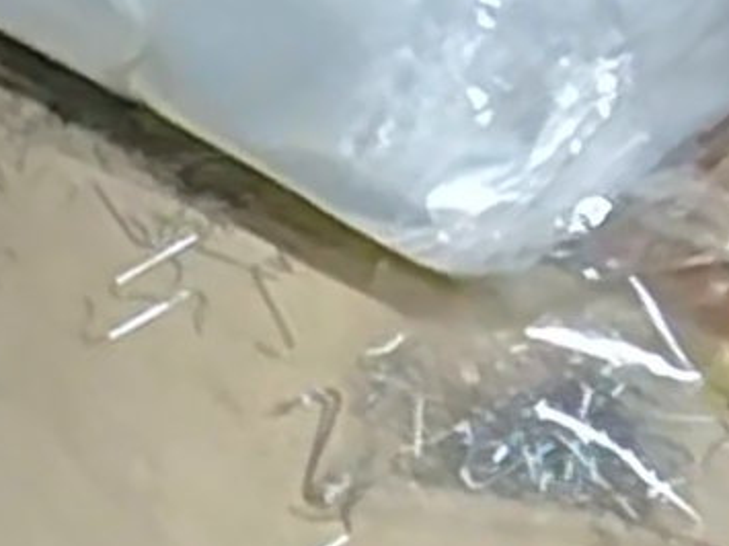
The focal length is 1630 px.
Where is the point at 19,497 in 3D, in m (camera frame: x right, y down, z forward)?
(-0.088, 0.057, 0.427)

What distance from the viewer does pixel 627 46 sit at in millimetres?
489

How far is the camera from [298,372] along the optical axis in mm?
458

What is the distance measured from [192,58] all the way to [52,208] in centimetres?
6.1

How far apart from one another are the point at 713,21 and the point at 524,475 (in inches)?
6.41

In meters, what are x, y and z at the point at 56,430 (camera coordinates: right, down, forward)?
(-0.082, 0.042, 0.443)

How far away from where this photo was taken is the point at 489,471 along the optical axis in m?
0.436

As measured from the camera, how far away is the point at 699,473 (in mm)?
438

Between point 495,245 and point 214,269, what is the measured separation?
8.5cm

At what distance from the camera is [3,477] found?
0.432 m

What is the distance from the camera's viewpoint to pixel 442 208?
461 millimetres

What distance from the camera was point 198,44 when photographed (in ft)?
1.619

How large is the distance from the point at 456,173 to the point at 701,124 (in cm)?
9.1

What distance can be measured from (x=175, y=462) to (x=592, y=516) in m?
0.111

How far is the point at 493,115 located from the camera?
46.5 cm

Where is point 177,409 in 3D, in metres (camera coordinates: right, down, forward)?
(-0.050, 0.037, 0.449)

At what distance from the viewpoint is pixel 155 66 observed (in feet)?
1.626
